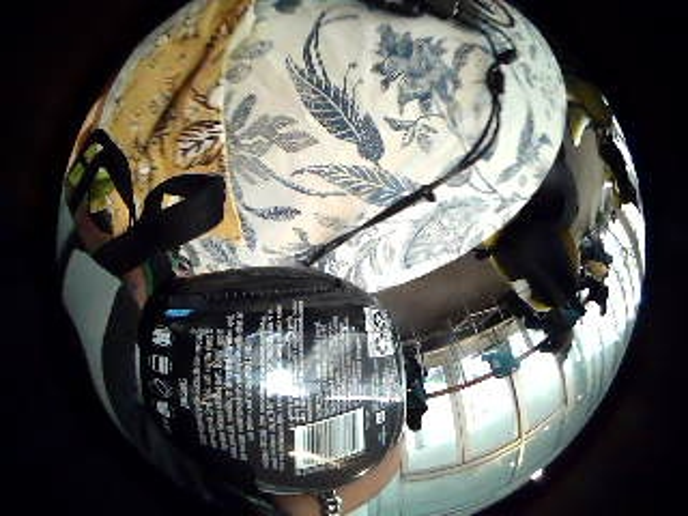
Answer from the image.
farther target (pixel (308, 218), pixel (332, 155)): pixel (308, 218)
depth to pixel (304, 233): 162 millimetres
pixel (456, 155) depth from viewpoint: 111 millimetres
